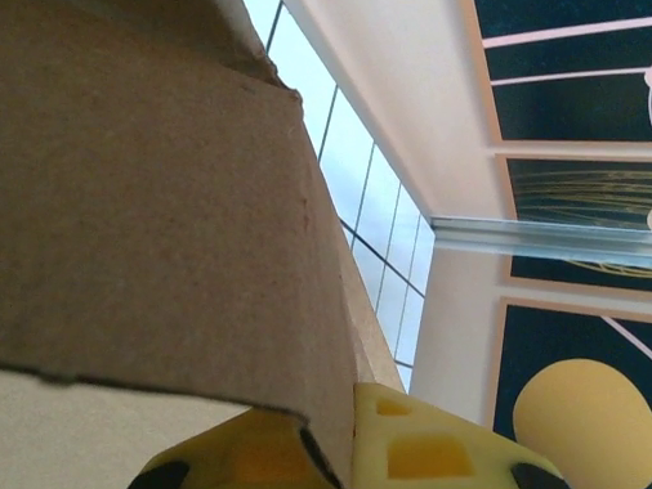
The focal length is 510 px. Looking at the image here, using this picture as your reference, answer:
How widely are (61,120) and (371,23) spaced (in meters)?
0.369

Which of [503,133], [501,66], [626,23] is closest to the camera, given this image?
[626,23]

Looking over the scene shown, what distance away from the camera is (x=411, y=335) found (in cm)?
69.9

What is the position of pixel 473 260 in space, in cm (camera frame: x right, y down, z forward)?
(23.3, 2.5, 80.2)

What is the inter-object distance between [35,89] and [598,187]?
63.7 centimetres

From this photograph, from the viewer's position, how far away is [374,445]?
2.76 inches

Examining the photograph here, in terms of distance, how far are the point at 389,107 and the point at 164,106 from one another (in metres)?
0.453

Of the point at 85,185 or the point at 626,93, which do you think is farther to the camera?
the point at 626,93

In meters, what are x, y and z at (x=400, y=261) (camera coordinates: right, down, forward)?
(0.090, 0.021, 0.619)

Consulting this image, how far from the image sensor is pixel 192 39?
0.090 m

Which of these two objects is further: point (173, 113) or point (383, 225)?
point (383, 225)

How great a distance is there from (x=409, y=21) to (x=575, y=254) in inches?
19.80

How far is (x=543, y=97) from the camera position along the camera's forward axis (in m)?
0.444

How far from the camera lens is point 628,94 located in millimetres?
415

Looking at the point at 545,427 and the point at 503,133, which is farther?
the point at 545,427

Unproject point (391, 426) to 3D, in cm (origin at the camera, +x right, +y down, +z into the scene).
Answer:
(1.0, 2.6, 7.5)

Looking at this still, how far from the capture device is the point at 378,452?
0.069 meters

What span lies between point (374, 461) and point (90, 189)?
0.161 ft

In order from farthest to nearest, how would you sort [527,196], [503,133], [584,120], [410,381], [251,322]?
[410,381] → [527,196] → [503,133] → [584,120] → [251,322]

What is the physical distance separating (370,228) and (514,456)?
0.454 metres

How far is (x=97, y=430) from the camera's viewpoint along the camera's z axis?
8.91 inches

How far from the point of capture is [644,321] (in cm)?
69.0

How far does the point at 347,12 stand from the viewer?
1.255 ft
